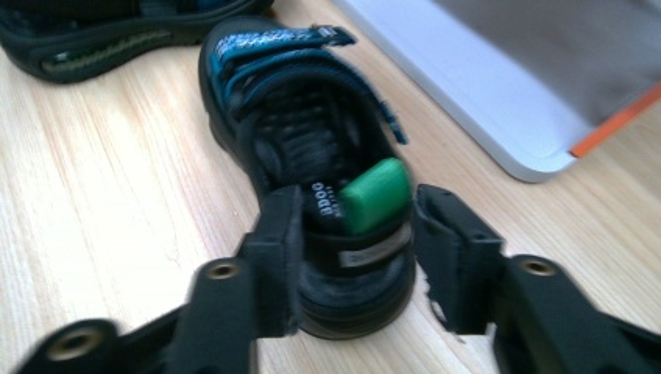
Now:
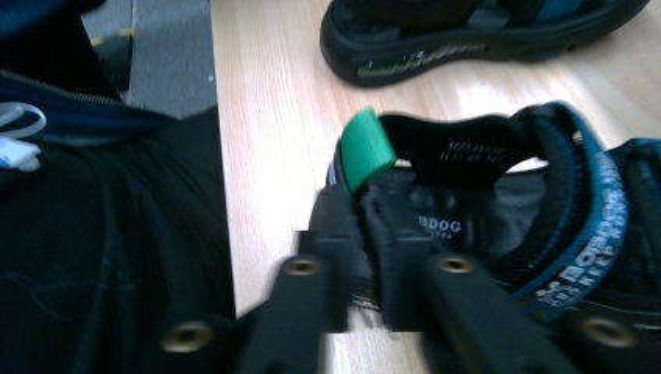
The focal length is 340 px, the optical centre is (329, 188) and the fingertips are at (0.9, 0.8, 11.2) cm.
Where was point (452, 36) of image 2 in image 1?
[129, 24]
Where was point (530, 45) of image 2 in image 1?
[206, 28]
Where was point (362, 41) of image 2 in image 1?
[36, 35]
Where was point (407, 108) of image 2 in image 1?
[110, 97]
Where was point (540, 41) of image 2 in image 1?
[212, 23]
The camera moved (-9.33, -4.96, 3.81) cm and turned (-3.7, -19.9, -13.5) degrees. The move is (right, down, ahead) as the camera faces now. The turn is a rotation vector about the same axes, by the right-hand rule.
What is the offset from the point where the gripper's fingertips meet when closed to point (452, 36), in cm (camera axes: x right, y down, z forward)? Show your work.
Same point in image 1: (129, 24)
Lens distortion: small
Without the rotation = (129, 24) rotated by (3.7, 19.9, 13.5) degrees = (301, -10)
Parallax in x = 301 − 452 = -151 px
Pixels from centre = 301 − 329 = -28 px
Depth = (focal length × move right − pixels from centre × move ahead) ÷ parallax = (340 × (-9.33) − (-28) × 3.81) ÷ (-151) = (-3172.2 − (-106.68)) ÷ (-151) = -3065.52 ÷ (-151) = 20.3 cm
Right of the camera ≈ 7.5 cm
Down from the camera ≈ -9.1 cm
Offset = (right, down, depth) − fingertips = (7.5, -9.1, 20.3) − (0.9, 0.8, 11.2) = (6.6, -9.9, 9.1) cm
Between the fingers? no
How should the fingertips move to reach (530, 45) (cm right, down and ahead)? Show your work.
Same point in image 1: (206, 28)
Lens distortion: small
Without the rotation = (206, 28) rotated by (3.7, 19.9, 13.5) degrees = (368, -3)
Parallax in x = 368 − 530 = -162 px
Pixels from centre = 368 − 329 = 39 px
Depth = (focal length × move right − pixels from centre × move ahead) ÷ parallax = (340 × (-9.33) − 39 × 3.81) ÷ (-162) = (-3172.2 − 148.59) ÷ (-162) = -3320.79 ÷ (-162) = 20.5 cm
Right of the camera ≈ 12.3 cm
Down from the camera ≈ -8.7 cm
Offset = (right, down, depth) − fingertips = (12.3, -8.7, 20.5) − (0.9, 0.8, 11.2) = (11.4, -9.5, 9.3) cm
Between the fingers? no
